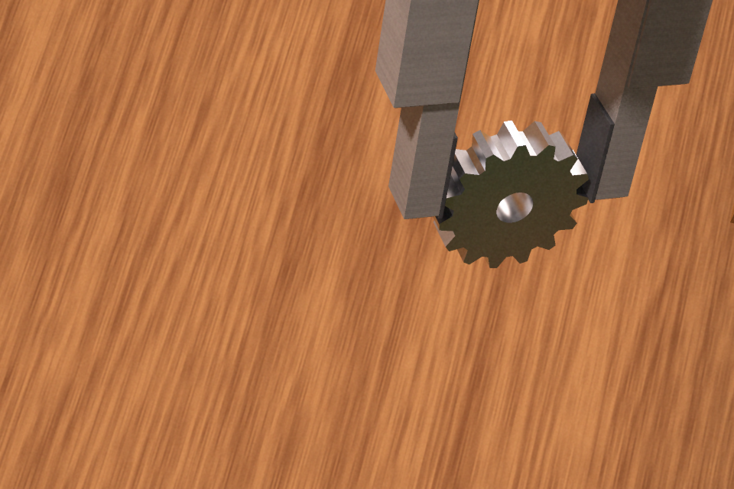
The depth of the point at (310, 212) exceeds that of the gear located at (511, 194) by 135.4 centimeters.
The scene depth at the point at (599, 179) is 65.5 centimeters.
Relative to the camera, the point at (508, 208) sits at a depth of 66.4 centimeters.
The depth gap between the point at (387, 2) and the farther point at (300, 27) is 149.3 centimeters.
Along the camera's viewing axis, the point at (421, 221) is 200.0 centimeters out.
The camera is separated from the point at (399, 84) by 59.7 centimeters.
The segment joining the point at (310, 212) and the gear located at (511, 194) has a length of 135.9 centimeters.
